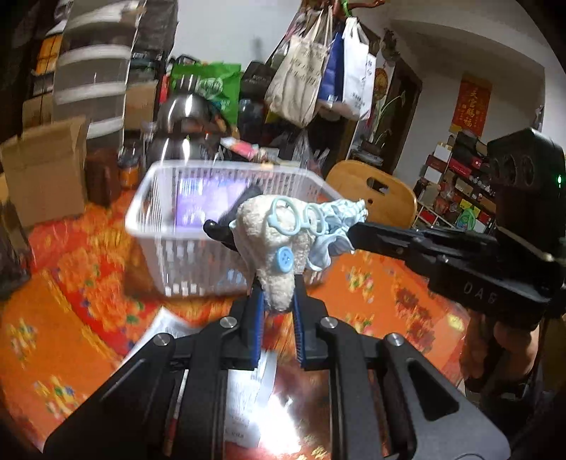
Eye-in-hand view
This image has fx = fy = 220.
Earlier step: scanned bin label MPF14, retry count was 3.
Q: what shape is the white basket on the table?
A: It's roughly rectangular, with open slots in its sides.
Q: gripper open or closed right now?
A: Mostly closed, on a plush item
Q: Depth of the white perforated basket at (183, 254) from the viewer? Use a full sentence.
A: Along the camera's viewing axis, the white perforated basket at (183, 254) is 21.0 cm out.
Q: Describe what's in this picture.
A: A black gripper holds a cream and light blue plush item in front of a white slotted basket on an orange floral tablecloth, with bags, boxes and a hand at the right in a cluttered room.
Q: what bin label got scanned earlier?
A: The scanned bin label was MPF14.
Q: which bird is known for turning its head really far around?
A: The owl
